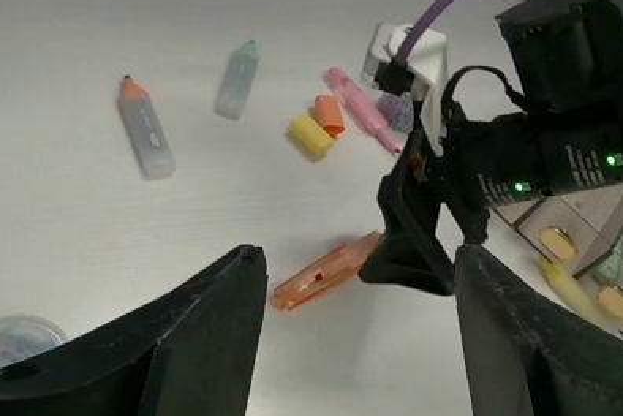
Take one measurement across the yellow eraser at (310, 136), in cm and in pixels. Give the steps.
Actual size ≈ 4.2 cm
Endpoints: (294, 120), (326, 152)
Size in the image = sqrt((326 - 294)^2 + (152 - 120)^2) = 45 px
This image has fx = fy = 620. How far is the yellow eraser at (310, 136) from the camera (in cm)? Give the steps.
Depth = focal length * actual size / size in the image = 620 * 4.2 / 45 = 57.9 cm
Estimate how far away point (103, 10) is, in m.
0.560
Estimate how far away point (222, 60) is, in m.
0.588
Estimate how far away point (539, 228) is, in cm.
60.9
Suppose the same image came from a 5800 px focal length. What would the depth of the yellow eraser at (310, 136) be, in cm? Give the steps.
Depth = focal length * actual size / size in the image = 5800 * 4.2 / 45 = 541.3 cm
